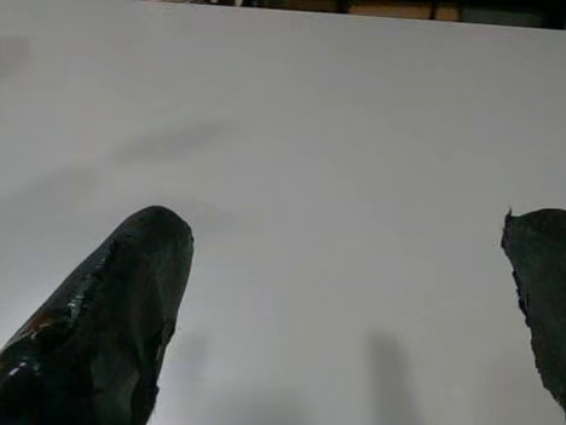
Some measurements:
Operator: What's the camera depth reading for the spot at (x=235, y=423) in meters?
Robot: 0.185 metres
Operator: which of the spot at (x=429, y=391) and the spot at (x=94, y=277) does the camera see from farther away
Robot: the spot at (x=429, y=391)
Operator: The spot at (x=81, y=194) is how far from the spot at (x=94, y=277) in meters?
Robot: 0.254 metres
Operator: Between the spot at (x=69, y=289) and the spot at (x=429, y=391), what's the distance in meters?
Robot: 0.163 metres
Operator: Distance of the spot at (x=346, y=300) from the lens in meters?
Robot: 0.236 metres
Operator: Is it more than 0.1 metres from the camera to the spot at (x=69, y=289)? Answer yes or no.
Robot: no
